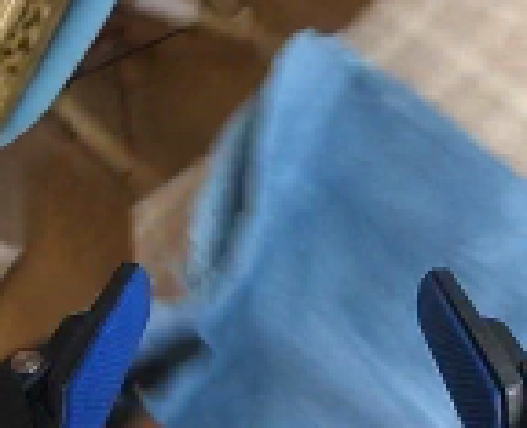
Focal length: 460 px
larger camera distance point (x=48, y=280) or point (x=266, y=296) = point (x=48, y=280)
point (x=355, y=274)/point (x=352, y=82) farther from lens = point (x=352, y=82)
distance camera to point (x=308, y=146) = 23cm
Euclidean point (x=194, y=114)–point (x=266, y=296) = 67cm
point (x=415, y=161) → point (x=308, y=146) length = 6cm
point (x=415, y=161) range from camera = 20cm
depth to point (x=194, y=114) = 84cm
